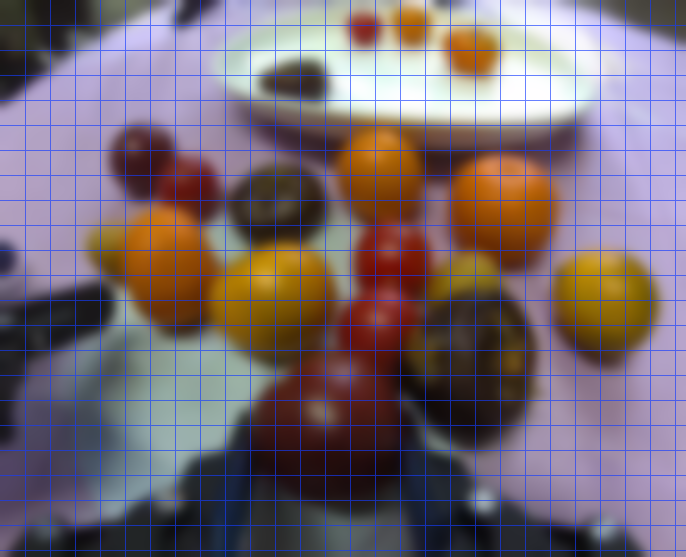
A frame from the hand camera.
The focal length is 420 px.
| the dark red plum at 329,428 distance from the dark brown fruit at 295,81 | 8 inches |
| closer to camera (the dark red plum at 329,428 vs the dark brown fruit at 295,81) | The dark red plum |
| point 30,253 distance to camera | 8 inches |
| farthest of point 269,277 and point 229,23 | Point 229,23 |
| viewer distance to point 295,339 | 5 inches |
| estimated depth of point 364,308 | 5 inches |
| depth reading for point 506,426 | 4 inches |
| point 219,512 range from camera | 3 inches |
